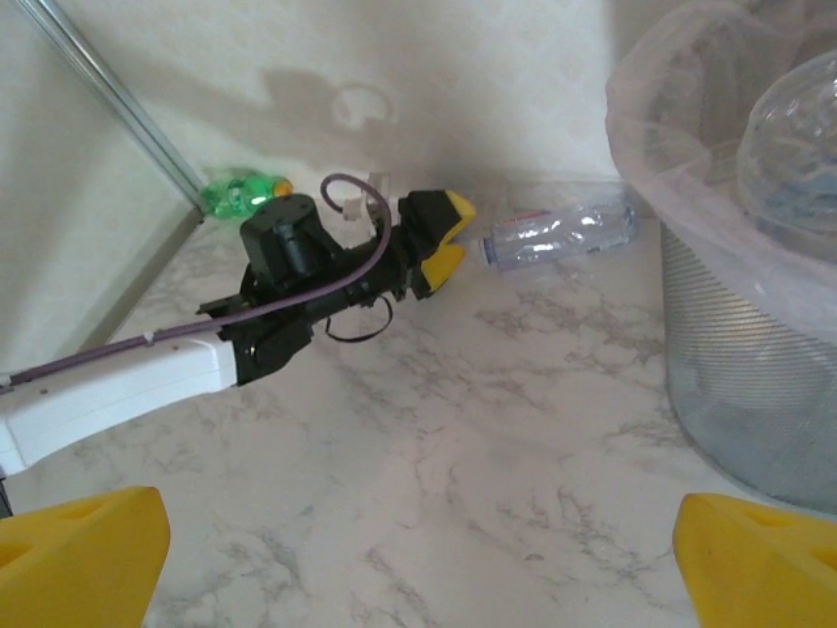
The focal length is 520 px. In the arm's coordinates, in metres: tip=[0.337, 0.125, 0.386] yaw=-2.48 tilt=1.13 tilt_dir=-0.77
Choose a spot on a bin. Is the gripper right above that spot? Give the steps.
Bin: at (746, 327)
Spot straight below the gripper: below the image
Gap right in the image ≈ 0.126 m
Gap up in the image ≈ 0.133 m
Image right, in the arm's axes = (cos(yaw), sin(yaw)) = (cos(-2.48), sin(-2.48)) = (-0.789, -0.614)
Image up, in the arm's axes = (-sin(yaw), cos(yaw)) = (0.614, -0.789)
Move = gap right · image right + gap up · image up = 0.126 · (-0.789, -0.614) + 0.133 · (0.614, -0.789) = (-0.018, -0.182) m
Goal = tip + move = (0.337, 0.125) + (-0.018, -0.182) = (0.319, -0.057) m
Length of the move = √((-0.018)² + (-0.182)²) = 0.183 m
Lined up (within 0.02 m)? 0.183 ≥ 0.02, so no
